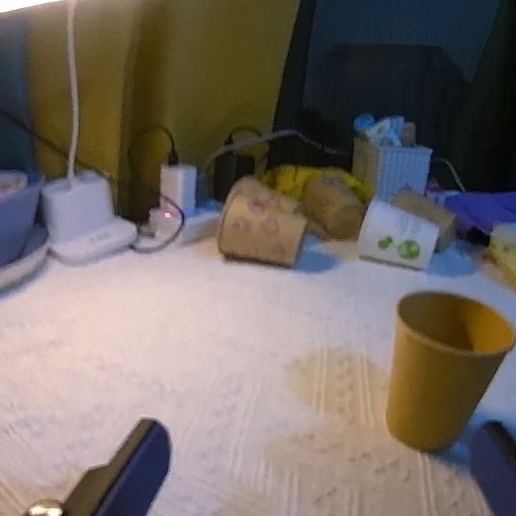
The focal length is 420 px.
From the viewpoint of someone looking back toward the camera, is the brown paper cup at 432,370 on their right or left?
left

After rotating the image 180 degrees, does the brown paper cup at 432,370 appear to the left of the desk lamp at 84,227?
yes

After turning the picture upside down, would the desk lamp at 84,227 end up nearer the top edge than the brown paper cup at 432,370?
no

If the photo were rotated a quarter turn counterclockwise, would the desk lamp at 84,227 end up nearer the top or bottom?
bottom

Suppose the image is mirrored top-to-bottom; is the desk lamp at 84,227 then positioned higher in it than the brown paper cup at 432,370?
no

